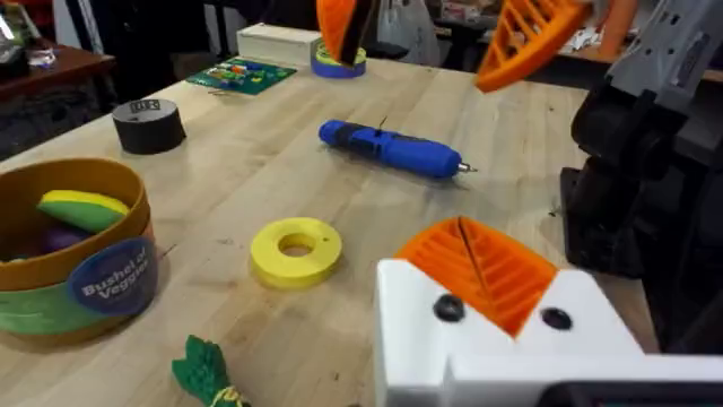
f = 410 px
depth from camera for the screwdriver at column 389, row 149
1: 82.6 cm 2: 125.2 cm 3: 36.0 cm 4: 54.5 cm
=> 4
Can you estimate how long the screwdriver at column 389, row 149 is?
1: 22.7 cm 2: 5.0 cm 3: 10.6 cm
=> 1
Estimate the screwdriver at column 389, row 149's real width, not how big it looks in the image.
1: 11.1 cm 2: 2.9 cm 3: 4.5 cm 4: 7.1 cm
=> 3
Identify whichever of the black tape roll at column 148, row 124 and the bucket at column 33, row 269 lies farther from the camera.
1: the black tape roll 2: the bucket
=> 1
